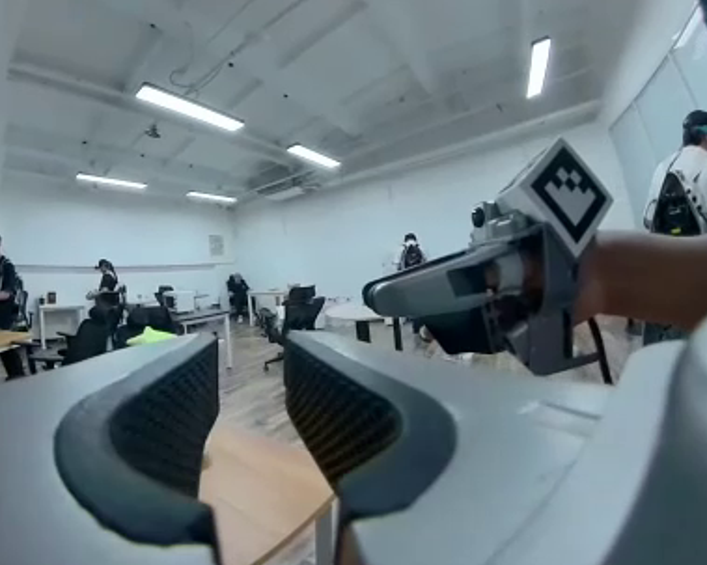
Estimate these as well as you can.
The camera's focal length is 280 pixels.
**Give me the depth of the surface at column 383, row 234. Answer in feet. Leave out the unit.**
17.8

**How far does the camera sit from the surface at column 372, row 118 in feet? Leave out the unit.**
14.8

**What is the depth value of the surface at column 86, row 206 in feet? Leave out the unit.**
12.0

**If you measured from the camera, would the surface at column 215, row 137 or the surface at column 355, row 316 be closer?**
surface at column 355, row 316

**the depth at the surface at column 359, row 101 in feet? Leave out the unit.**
12.9

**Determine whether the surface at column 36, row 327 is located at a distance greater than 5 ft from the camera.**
Yes

